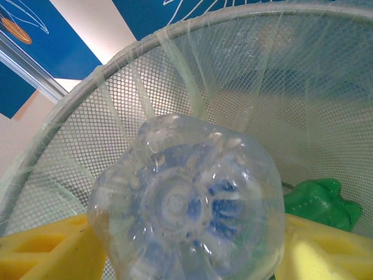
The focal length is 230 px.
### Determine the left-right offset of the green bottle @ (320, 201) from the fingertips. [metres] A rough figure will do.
Probably 0.12 metres right.

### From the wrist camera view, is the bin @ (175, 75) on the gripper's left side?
Yes

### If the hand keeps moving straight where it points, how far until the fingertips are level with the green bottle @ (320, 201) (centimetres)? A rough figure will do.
8 centimetres more.

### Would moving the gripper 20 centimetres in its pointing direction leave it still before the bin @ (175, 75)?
No

